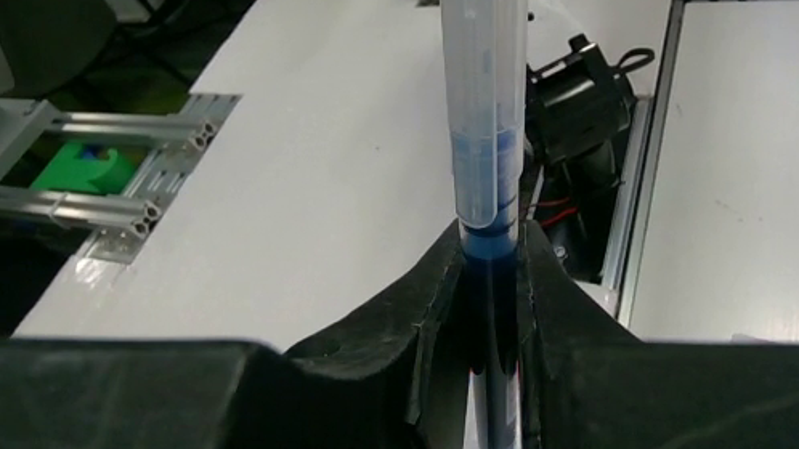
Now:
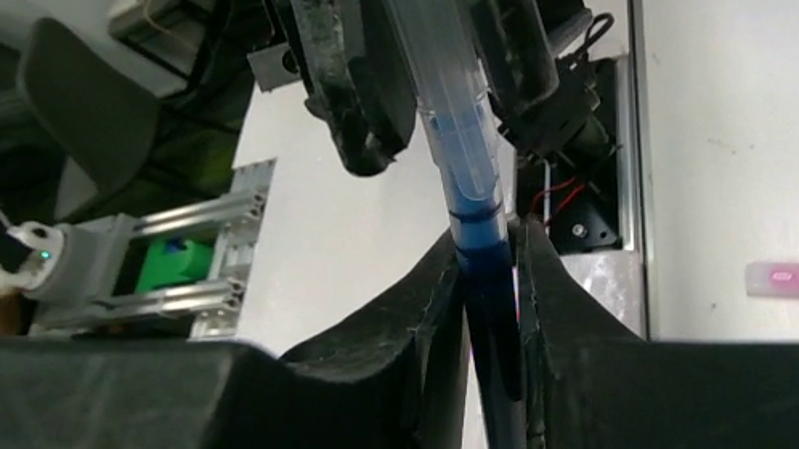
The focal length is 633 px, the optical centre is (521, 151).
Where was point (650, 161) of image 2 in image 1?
[649, 205]
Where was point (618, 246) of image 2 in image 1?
[596, 281]
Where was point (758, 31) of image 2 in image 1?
[787, 112]
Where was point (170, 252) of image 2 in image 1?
[86, 158]
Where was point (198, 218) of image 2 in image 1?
[132, 130]
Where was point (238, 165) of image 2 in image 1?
[195, 91]
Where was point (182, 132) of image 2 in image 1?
[127, 63]
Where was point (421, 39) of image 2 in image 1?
moved
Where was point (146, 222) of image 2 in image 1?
[70, 118]
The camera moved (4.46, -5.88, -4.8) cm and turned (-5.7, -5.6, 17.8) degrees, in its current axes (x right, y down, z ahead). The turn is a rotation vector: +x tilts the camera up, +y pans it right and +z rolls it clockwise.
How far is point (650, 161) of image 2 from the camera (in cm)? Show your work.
Same point in image 1: (649, 205)
Lens distortion: small
With the camera's turn undone = (649, 205) rotated by (5.7, 5.6, -17.8) degrees = (715, 91)
Parallax in y = 91 - 161 = -70 px
Pixels from centre = 91 - 151 = -60 px
Depth = (focal length * move down - pixels from centre * move ahead) / parallax = (633 * (-5.88) - (-60) * (-4.8)) / (-70) = (-3722.04 - 288) / (-70) = -4010.04 / (-70) = 57.3 cm
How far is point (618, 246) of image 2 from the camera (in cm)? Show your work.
Same point in image 1: (596, 281)
Lens distortion: small
With the camera's turn undone = (596, 281) rotated by (5.7, 5.6, -17.8) degrees = (684, 181)
Parallax in x = 684 - 618 = 66 px
Pixels from centre = 684 - 521 = 163 px
Depth = (focal length * move right - pixels from centre * move ahead) / parallax = (633 * 4.46 - 163 * (-4.8)) / 66 = (2823.18 - (-782.4)) / 66 = 3605.58 / 66 = 54.6 cm
